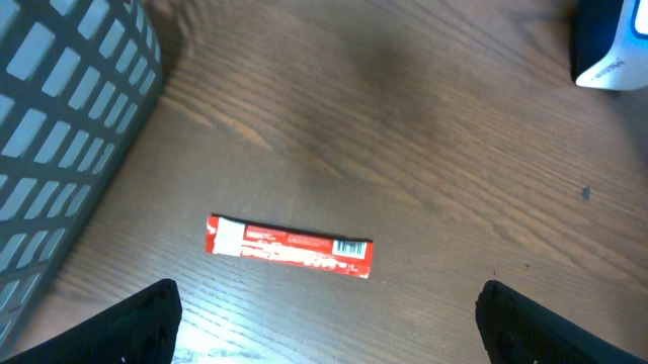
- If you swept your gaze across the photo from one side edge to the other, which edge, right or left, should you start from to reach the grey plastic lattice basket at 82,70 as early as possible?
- left
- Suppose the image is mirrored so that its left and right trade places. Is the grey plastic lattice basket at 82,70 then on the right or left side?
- right
